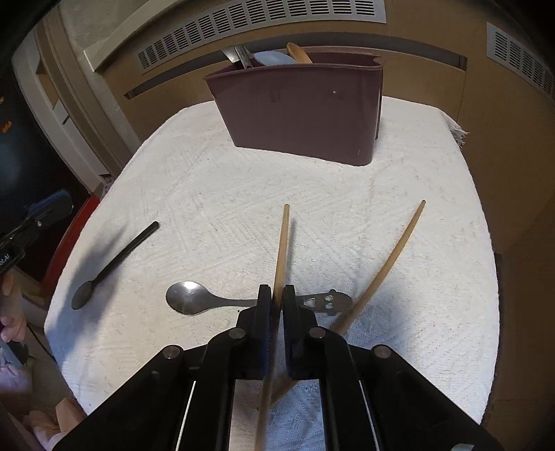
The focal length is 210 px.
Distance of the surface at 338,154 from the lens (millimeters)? It's 197 millimeters away.
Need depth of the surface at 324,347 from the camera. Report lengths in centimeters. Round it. 7 centimeters from the camera.
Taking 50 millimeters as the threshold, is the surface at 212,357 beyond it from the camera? Yes
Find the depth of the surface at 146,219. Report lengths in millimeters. Maybe 221 millimeters.
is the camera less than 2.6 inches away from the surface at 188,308 No
